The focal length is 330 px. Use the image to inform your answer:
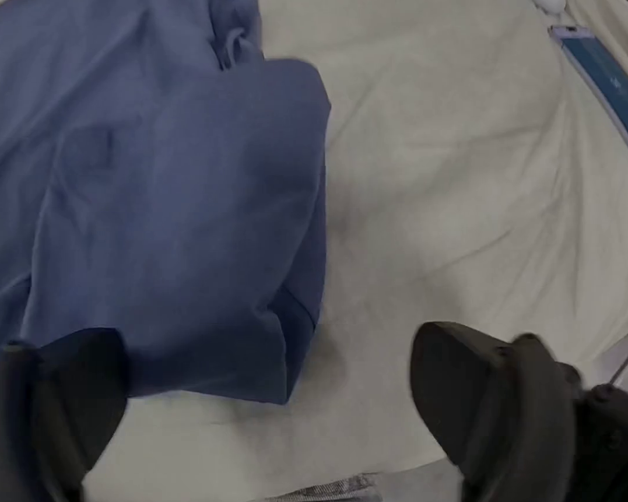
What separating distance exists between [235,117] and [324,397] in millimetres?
153

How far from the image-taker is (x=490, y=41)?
0.647ft

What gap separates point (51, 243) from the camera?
0.587 feet

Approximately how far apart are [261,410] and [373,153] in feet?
0.429

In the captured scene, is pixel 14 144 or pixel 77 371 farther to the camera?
pixel 14 144

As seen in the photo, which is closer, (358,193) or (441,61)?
(358,193)

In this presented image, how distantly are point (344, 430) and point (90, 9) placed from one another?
1.151ft

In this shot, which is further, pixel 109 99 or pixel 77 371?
pixel 109 99

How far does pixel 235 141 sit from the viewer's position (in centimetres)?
17.4

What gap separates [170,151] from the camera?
0.593 feet

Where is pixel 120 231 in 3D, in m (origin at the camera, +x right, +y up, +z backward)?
(-0.117, 0.007, -0.179)

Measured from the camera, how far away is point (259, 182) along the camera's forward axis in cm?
17.3

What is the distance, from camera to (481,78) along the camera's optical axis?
18.3 centimetres

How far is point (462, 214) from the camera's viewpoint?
0.153 m

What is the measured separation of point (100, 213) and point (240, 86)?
12.3 centimetres

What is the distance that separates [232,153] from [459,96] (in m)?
0.142

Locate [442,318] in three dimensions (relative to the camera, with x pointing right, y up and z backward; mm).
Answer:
(56, -31, -139)

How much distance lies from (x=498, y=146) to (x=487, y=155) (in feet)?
0.040

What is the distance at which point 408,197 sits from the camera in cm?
15.6

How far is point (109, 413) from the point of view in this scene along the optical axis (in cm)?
10.1

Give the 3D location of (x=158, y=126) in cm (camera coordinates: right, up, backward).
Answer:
(-10.0, 7.8, -18.6)
